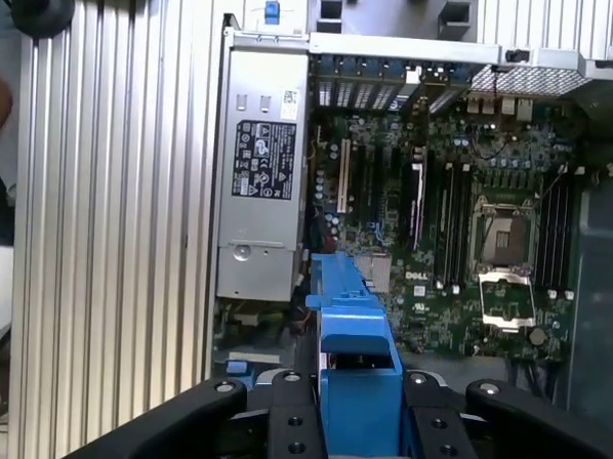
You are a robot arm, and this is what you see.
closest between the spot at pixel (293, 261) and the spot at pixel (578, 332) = the spot at pixel (293, 261)
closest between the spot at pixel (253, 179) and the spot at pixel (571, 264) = the spot at pixel (253, 179)
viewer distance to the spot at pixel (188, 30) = 20 inches
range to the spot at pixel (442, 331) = 19 inches
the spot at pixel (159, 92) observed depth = 20 inches
